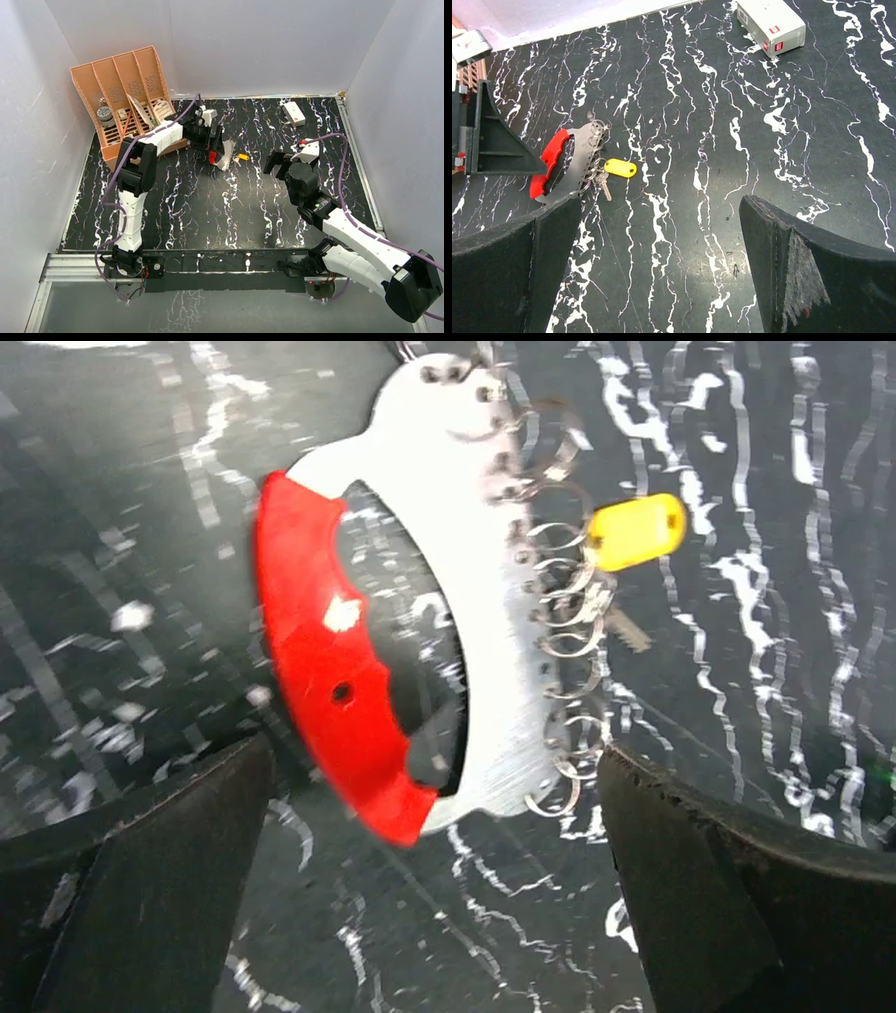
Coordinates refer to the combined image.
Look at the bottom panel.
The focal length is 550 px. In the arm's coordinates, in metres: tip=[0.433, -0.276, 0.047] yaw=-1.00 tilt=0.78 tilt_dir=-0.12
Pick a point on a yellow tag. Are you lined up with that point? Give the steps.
Yellow tag: at (637, 530)
Spot straight below the gripper: (394, 726)
Gap right in the picture ≈ 0.097 m
Gap up in the picture ≈ 0.055 m
Picture right, in the arm's axes = (cos(yaw), sin(yaw)) = (cos(-1.00), sin(-1.00)) = (0.540, -0.841)
Picture up, in the arm's axes = (-sin(yaw), cos(yaw)) = (0.841, 0.540)
Move = gap right · picture right + gap up · picture up = 0.097 · (0.540, -0.841) + 0.055 · (0.841, 0.540) = (0.099, -0.052) m
Target = tip + move = (0.433, -0.276) + (0.099, -0.052) = (0.532, -0.328) m
Length of the move = √(0.099² + (-0.052)²) = 0.112 m
Lined up (within 0.02 m)? 0.112 ≥ 0.02, so no
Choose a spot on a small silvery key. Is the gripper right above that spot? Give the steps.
Small silvery key: at (625, 630)
Spot straight below the gripper: (394, 726)
Gap right in the picture ≈ 0.101 m
Gap up in the picture ≈ 0.017 m
Picture right, in the arm's axes = (cos(yaw), sin(yaw)) = (cos(-1.00), sin(-1.00)) = (0.540, -0.841)
Picture up, in the arm's axes = (-sin(yaw), cos(yaw)) = (0.841, 0.540)
Move = gap right · picture right + gap up · picture up = 0.101 · (0.540, -0.841) + 0.017 · (0.841, 0.540) = (0.069, -0.076) m
Target = tip + move = (0.433, -0.276) + (0.069, -0.076) = (0.502, -0.352) m
Length of the move = √(0.069² + (-0.076)²) = 0.103 m
Lined up (within 0.02 m)? 0.103 ≥ 0.02, so no
